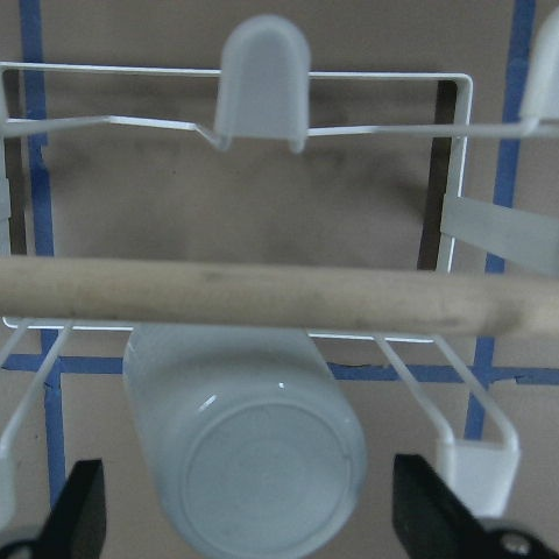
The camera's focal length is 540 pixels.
- Camera frame vertical offset sign from the gripper's centerline for the wooden bar: Up.
- the cup gripper-relative location: Left: 0.2 centimetres / up: 1.4 centimetres / back: 2.1 centimetres.
- the wooden bar distance to camera: 11.1 centimetres.
- the rack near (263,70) from fingertips, gripper axes: Right: 0.1 centimetres / up: 10.7 centimetres / back: 3.3 centimetres.
- the wooden bar left-right relation to gripper: Left.
